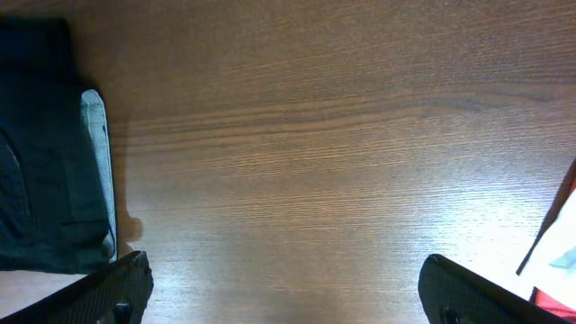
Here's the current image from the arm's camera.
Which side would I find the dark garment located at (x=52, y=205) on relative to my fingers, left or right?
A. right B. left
B.
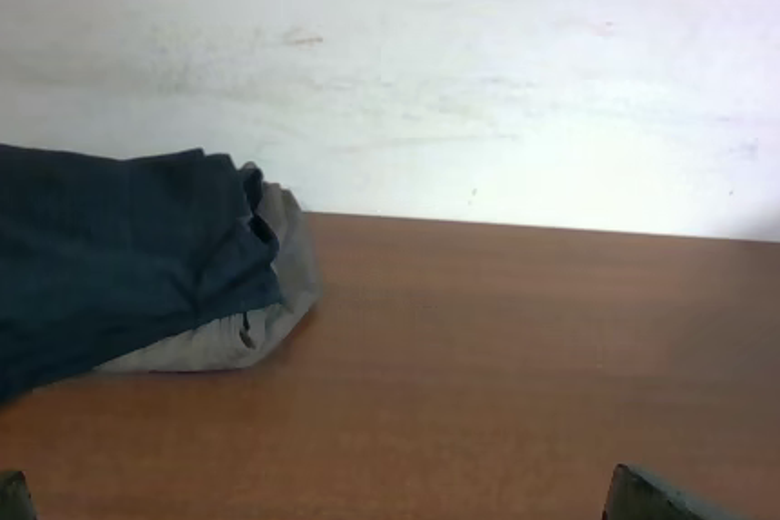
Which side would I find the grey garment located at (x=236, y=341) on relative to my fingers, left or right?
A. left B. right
A.
